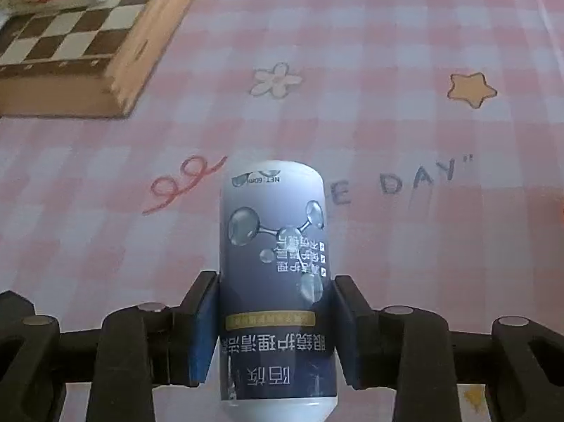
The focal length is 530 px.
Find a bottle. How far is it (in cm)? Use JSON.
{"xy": [276, 256], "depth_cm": 12.7}
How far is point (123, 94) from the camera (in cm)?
37.6
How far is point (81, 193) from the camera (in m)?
0.349
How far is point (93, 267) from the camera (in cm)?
30.9
